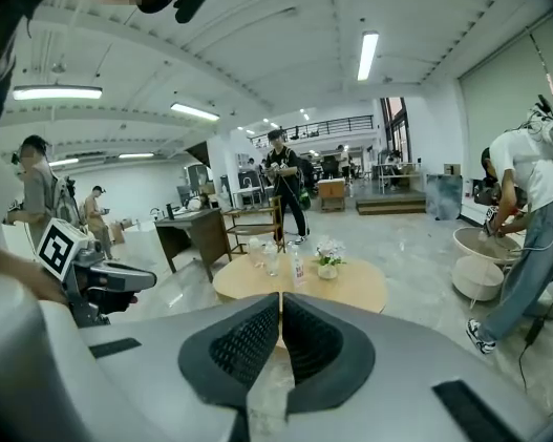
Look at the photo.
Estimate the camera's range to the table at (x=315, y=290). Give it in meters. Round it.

0.74 m

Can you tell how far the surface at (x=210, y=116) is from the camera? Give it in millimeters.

2875 mm

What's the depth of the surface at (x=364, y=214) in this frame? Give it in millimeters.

3040 mm

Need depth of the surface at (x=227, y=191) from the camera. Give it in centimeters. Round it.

486 cm

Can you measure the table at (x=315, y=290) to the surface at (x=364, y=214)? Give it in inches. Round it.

113 in

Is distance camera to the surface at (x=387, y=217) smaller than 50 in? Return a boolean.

false

